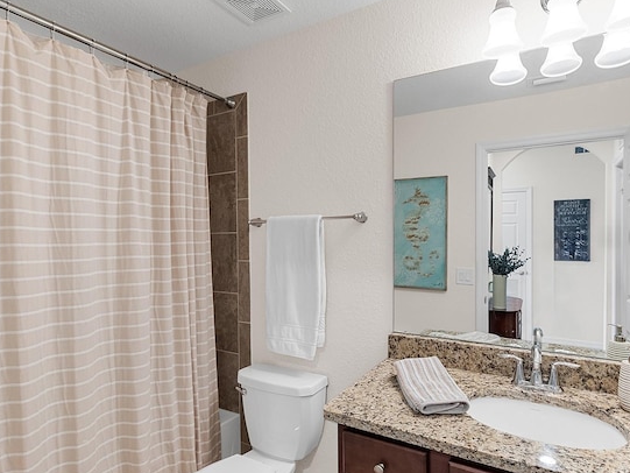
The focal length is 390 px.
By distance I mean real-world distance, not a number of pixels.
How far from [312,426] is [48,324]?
1113 mm

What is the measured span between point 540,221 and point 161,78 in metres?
2.19

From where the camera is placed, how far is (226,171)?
7.03ft

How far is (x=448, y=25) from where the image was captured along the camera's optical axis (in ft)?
4.86

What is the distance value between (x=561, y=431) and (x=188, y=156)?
1.83m

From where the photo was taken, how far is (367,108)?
66.3 inches

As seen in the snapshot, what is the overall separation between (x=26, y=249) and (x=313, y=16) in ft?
4.79

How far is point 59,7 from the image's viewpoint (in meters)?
1.69

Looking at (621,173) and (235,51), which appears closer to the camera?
(621,173)

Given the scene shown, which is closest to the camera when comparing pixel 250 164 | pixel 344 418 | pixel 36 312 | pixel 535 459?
pixel 535 459

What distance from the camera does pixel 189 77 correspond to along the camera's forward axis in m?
2.31

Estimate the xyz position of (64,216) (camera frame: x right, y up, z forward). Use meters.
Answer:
(-0.90, 0.07, 1.43)

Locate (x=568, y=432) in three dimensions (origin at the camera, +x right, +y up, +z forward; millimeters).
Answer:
(738, -569, 1104)

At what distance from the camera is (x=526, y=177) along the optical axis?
1373mm

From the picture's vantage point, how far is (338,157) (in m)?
1.76

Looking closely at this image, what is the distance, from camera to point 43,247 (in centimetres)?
135

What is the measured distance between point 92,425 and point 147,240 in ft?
2.37

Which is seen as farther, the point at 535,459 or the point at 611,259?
the point at 611,259

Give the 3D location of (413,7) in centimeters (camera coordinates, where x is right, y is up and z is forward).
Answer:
(40, 92, 155)

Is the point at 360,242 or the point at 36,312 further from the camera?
the point at 360,242

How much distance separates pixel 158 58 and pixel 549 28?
1.91 metres

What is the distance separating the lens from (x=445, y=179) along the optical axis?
5.06 feet

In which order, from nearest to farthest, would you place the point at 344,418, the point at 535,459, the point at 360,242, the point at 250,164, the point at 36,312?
the point at 535,459 → the point at 344,418 → the point at 36,312 → the point at 360,242 → the point at 250,164
